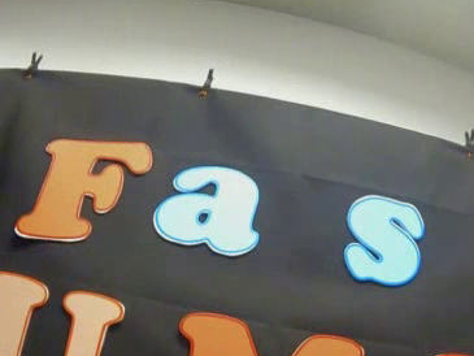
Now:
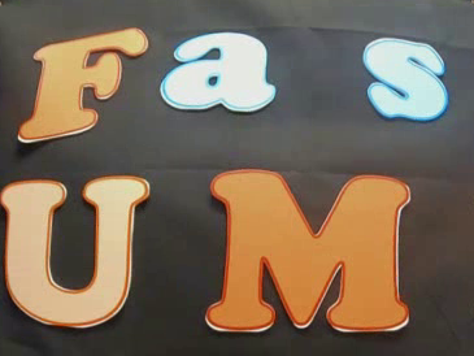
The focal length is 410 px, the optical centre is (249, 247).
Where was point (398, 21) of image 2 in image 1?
[390, 176]
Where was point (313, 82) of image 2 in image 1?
[295, 235]
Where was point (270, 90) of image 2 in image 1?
[254, 237]
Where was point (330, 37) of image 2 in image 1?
[321, 188]
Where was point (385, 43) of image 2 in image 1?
[371, 201]
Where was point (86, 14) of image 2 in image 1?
[104, 113]
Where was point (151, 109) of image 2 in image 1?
[141, 234]
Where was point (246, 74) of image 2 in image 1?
[234, 217]
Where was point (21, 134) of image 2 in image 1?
[18, 226]
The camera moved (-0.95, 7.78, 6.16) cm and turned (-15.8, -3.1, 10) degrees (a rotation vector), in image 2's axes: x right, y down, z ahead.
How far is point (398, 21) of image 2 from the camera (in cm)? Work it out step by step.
In image 1: (390, 176)
Lens distortion: too large to triangulate
Depth by eye: about 71.8 cm
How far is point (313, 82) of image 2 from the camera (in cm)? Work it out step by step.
In image 1: (295, 235)
Lens distortion: too large to triangulate
Depth by eye: about 68.0 cm
